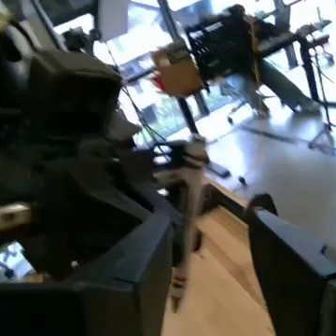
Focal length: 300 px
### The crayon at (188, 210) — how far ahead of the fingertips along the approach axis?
3 centimeters.

